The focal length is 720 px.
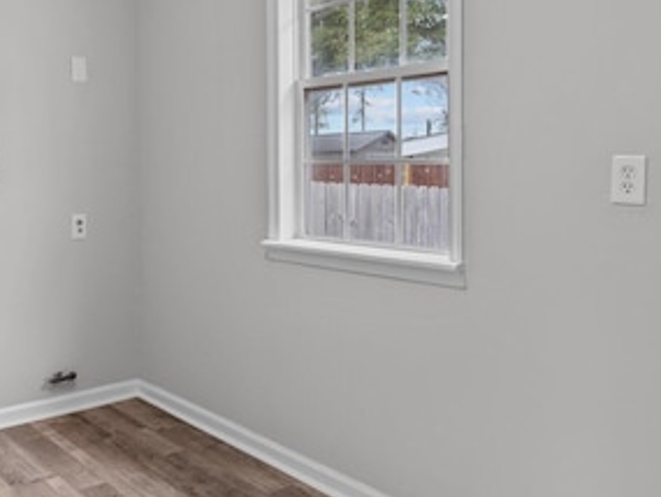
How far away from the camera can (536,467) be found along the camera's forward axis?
224cm

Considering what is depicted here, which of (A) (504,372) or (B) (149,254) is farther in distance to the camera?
(B) (149,254)

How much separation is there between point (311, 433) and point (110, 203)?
1.59 meters

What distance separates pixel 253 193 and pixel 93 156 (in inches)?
39.8

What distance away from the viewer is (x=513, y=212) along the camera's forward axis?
2204 mm

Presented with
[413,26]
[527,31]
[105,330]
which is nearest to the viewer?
[527,31]

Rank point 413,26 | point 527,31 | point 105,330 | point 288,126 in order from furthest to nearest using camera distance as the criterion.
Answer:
point 105,330, point 288,126, point 413,26, point 527,31

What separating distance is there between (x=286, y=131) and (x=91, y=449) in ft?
5.23

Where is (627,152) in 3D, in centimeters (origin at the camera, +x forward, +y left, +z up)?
(196, -75, 26)

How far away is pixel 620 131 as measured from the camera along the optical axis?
1964mm

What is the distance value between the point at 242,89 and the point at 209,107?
249 mm

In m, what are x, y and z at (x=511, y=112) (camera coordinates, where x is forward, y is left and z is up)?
(2.18, -0.52, 0.41)

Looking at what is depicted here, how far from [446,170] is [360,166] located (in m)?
0.41

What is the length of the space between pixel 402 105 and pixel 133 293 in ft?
6.26

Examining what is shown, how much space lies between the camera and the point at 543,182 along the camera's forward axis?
6.98 feet

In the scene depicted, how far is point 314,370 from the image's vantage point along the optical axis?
286 centimetres

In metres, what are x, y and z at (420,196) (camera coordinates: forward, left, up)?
(2.56, -0.30, 0.19)

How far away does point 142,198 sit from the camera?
146 inches

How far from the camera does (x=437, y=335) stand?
2432 millimetres

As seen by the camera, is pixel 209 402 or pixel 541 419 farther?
pixel 209 402

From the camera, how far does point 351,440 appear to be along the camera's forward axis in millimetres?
2744

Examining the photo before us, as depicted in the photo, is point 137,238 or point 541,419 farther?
point 137,238

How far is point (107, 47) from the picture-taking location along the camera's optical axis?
138 inches
